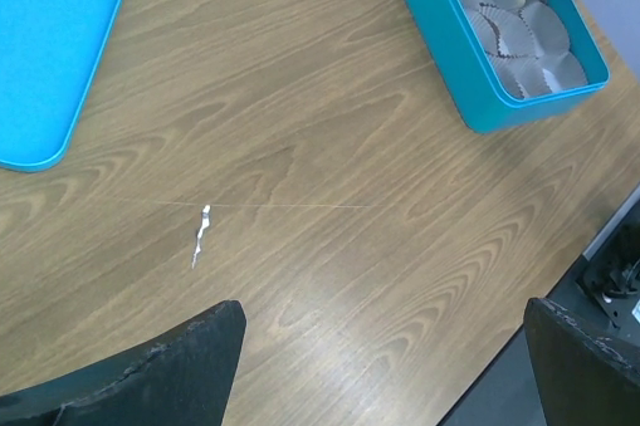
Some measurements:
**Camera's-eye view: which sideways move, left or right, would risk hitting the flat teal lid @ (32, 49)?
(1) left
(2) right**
(1)

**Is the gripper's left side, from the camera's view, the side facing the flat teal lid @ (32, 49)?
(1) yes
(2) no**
(1)

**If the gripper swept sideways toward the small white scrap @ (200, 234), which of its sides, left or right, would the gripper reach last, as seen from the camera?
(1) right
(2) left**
(2)

